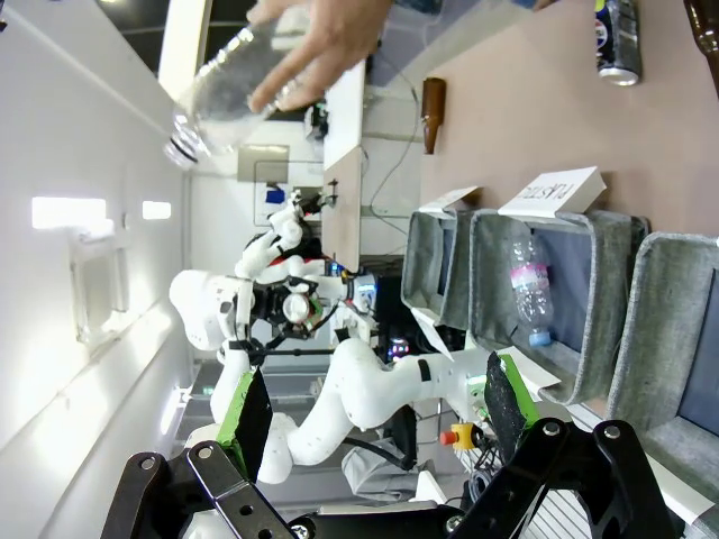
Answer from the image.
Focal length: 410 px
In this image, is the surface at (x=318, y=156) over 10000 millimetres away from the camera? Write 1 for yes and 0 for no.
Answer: 0
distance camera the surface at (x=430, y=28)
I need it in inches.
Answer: Seen from the camera, the surface at (x=430, y=28) lies at a depth of 115.9 inches.
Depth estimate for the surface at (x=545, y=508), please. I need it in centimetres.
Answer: The camera sees the surface at (x=545, y=508) at a depth of 73.7 centimetres.
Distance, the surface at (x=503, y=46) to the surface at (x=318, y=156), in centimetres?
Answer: The real-world distance between the surface at (x=503, y=46) and the surface at (x=318, y=156) is approximately 515.6 centimetres.
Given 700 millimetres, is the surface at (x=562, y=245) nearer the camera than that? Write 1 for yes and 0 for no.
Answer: 1
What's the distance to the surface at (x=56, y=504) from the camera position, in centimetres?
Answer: The surface at (x=56, y=504) lies at roughly 152.2 centimetres from the camera.
